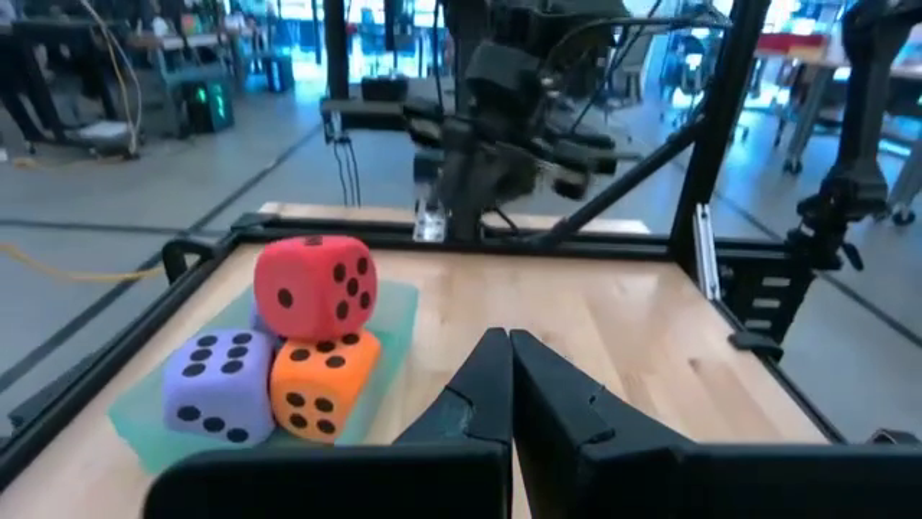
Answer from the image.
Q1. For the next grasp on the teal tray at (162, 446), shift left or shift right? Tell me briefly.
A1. Left, judging by the image.

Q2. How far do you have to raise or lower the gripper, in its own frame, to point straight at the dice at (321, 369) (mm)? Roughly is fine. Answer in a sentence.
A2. Shift 154 mm down.

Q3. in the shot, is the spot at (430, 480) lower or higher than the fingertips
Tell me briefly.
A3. In the shot, the spot at (430, 480) appears lower than the fingertips.

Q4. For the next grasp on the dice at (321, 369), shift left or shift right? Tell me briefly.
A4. Left, judging by the image.

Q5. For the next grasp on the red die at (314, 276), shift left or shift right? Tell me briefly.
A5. Left, judging by the image.

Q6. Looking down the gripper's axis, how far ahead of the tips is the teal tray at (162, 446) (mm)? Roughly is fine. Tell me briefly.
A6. 176 mm in the pointing direction.

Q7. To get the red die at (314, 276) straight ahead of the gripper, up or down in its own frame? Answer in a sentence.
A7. The gripper should go down.

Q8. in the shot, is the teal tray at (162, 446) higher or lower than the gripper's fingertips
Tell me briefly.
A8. In the shot, the teal tray at (162, 446) appears lower than the gripper's fingertips.

